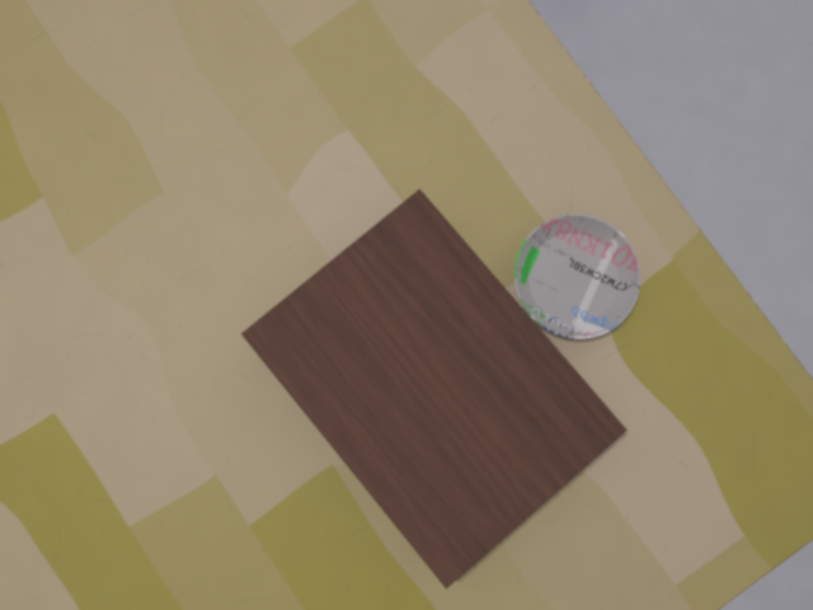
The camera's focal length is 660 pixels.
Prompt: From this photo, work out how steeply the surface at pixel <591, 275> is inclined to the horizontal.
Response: Approximately 0°

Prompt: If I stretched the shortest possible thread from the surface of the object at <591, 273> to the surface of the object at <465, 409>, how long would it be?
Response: Approximately 0.005m

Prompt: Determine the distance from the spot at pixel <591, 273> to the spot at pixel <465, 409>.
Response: Approximately 0.113m

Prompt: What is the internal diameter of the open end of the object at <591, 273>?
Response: Approximately 0.069m

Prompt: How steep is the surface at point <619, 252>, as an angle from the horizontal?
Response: Approximately 45°

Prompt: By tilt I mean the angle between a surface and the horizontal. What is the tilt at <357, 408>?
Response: Approximately 0°

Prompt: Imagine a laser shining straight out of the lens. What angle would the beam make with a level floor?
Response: Approximately 83°

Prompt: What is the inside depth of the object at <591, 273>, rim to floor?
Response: Approximately 0.009m

